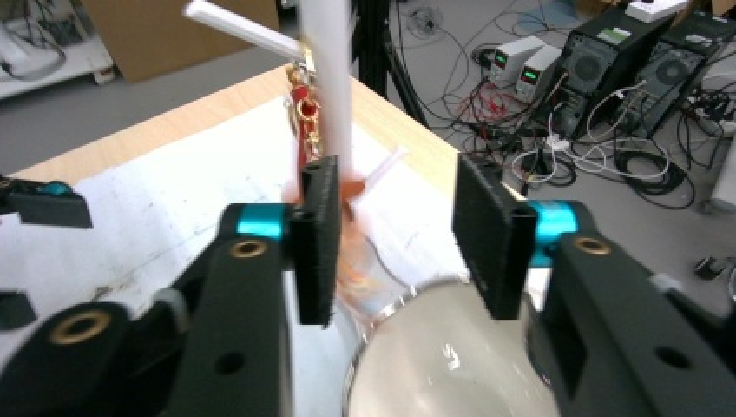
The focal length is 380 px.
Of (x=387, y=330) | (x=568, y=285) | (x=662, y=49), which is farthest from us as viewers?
(x=662, y=49)

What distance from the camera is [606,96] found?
1218 mm

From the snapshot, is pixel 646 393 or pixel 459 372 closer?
pixel 646 393

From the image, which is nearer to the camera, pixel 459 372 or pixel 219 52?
pixel 459 372

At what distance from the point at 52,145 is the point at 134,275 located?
1.39 metres

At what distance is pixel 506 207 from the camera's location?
0.08 m

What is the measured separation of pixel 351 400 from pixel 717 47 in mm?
1448

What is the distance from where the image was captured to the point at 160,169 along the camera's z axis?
38.3cm

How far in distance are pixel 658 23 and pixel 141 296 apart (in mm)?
1501

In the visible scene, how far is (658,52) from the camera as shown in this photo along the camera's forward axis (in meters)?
1.14

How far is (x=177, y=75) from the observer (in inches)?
62.40

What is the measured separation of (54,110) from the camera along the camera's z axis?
1437mm

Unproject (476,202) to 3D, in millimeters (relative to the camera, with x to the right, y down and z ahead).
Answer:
(28, -2, 98)

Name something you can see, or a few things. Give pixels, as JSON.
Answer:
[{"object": "red tassel ornament", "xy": [306, 122]}]

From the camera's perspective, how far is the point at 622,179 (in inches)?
47.27

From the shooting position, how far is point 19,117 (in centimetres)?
141.2

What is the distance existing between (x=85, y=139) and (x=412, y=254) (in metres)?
1.47

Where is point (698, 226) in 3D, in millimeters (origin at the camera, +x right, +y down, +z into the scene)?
(948, 49, 1067)
